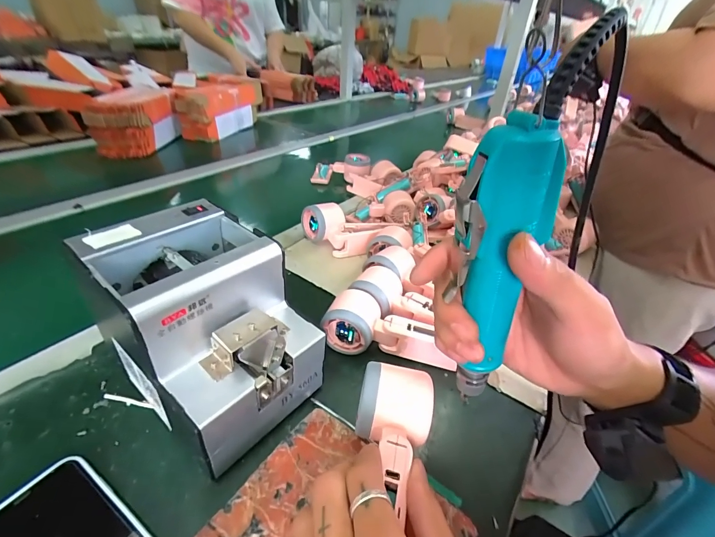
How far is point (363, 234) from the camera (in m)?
0.53
